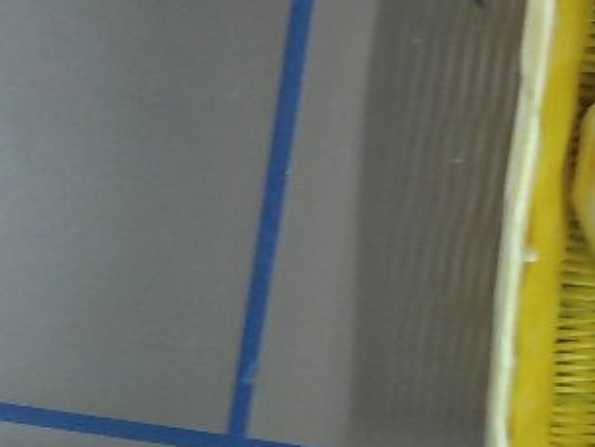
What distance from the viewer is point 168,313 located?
0.439 metres

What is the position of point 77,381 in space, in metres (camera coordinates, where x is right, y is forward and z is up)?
(-0.109, 0.452, -0.078)

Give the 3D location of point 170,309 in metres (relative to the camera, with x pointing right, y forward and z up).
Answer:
(-0.061, 0.439, -0.041)

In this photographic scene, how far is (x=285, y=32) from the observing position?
1.301 ft

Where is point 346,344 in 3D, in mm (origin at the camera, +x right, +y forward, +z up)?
(23, 440, -58)

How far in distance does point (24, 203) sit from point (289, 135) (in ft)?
0.424

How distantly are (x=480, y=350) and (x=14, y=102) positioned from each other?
24.7 cm

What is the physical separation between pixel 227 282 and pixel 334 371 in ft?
0.225

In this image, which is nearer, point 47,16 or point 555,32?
point 555,32

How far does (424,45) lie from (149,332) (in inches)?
7.43

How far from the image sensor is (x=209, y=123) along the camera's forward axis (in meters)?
0.410

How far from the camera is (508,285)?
0.354 m

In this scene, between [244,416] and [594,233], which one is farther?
[244,416]

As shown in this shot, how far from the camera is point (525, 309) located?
36.7 centimetres

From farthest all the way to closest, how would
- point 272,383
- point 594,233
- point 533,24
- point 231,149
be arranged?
point 272,383
point 231,149
point 594,233
point 533,24

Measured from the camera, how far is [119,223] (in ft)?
1.399

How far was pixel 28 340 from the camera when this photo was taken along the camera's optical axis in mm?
446

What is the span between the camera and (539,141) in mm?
341

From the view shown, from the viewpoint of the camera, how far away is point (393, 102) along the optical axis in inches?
15.92

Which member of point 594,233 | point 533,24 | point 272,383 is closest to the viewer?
point 533,24

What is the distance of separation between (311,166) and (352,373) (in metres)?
0.105

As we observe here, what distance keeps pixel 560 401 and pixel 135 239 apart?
0.214m

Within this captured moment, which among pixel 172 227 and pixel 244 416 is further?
pixel 244 416
